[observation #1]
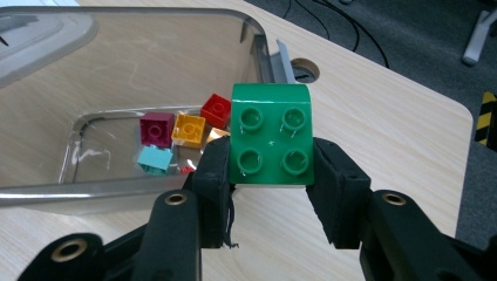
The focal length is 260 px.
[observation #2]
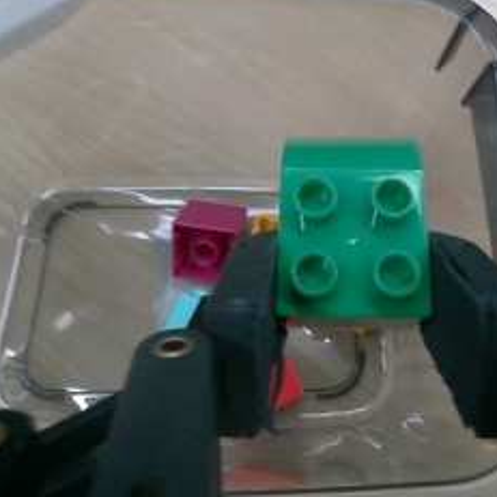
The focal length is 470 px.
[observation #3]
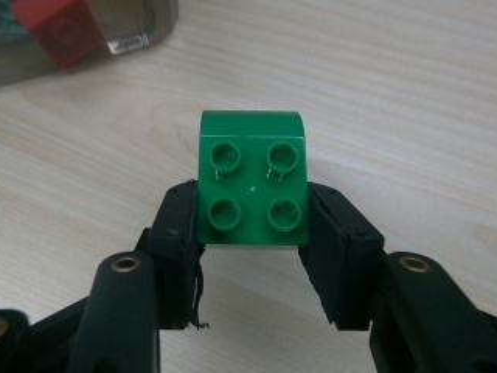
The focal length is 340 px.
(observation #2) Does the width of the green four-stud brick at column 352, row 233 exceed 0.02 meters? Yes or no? yes
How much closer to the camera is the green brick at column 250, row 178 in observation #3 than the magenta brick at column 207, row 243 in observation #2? 0.138 meters
